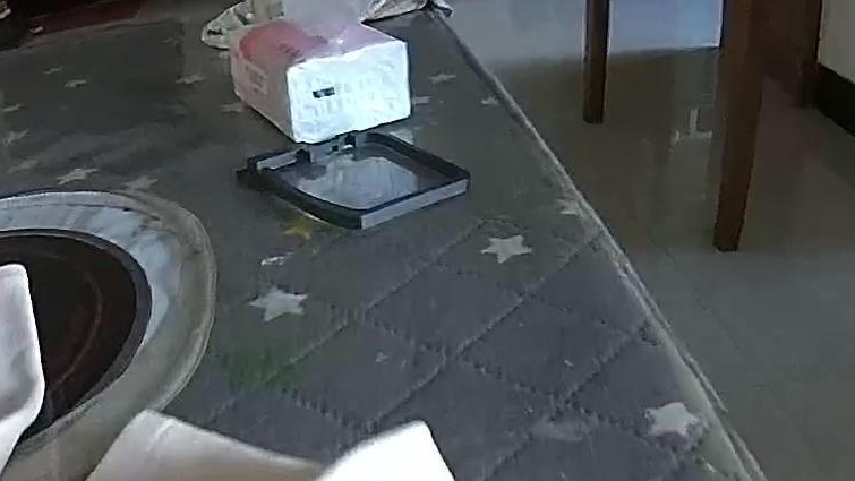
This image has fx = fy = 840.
If someone blew on the round dark inset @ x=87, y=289 from the side facing the middle of the photo, which way would it drift in the image, left or right?
a: right
b: left
b
If this photo were rotated a quarter turn clockwise, which part would the round dark inset end up in, bottom or top?
a: top
b: bottom
a
